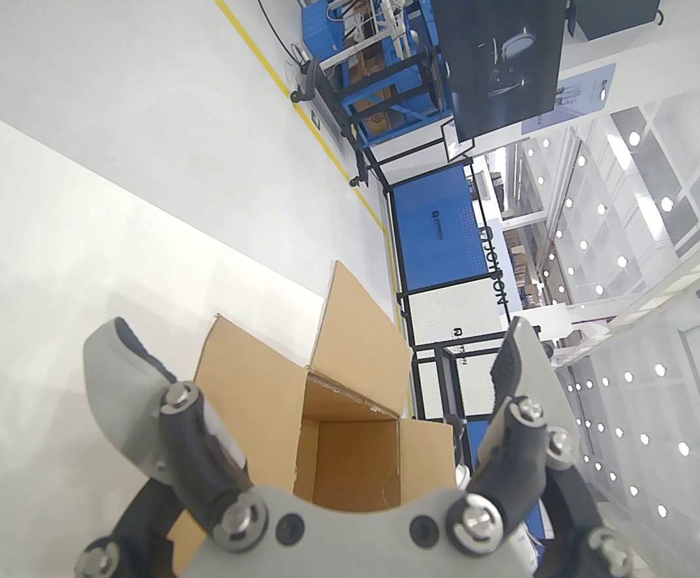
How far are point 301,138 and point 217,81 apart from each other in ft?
2.458

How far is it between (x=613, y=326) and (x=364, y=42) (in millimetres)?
4646

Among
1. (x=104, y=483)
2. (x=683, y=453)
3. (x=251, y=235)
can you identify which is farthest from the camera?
(x=683, y=453)

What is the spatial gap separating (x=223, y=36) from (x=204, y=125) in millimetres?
669

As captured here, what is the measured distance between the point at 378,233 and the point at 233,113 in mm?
2007

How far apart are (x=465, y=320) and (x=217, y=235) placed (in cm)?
251.5

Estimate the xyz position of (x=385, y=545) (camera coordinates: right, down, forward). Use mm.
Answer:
(6, 46, 52)

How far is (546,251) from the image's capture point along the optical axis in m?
5.232

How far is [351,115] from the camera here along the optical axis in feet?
9.204

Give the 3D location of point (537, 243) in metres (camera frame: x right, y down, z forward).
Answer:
(3.198, -0.779, 5.260)

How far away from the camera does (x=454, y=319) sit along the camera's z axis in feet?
10.333

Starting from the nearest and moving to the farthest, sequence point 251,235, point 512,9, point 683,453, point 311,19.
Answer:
point 251,235 < point 512,9 < point 311,19 < point 683,453

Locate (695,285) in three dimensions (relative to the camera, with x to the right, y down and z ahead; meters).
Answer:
(3.956, -0.057, 3.240)

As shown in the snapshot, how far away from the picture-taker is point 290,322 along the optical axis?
0.556 m

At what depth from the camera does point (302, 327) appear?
0.589 meters

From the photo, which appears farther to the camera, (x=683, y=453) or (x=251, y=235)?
(x=683, y=453)

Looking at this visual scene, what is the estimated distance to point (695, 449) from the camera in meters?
3.351

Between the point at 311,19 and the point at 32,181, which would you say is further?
the point at 311,19

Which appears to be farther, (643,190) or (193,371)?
(643,190)

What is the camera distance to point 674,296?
11.434ft

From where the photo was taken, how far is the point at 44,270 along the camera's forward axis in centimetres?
25.2

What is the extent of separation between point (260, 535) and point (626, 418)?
21.706ft

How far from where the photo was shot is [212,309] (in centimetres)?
40.4
